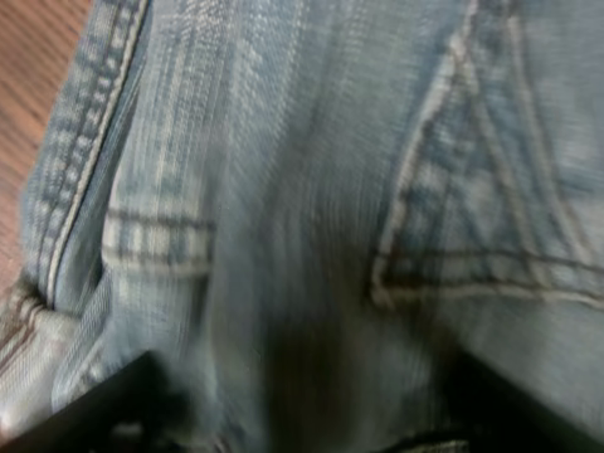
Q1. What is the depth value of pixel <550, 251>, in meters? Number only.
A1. 0.122

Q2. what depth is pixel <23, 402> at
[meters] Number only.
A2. 0.117

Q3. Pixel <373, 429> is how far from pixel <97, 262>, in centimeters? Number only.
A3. 9.5

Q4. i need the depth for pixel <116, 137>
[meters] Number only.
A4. 0.109

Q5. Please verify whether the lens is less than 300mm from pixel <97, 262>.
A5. Yes.

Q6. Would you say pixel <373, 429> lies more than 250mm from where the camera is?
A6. No.

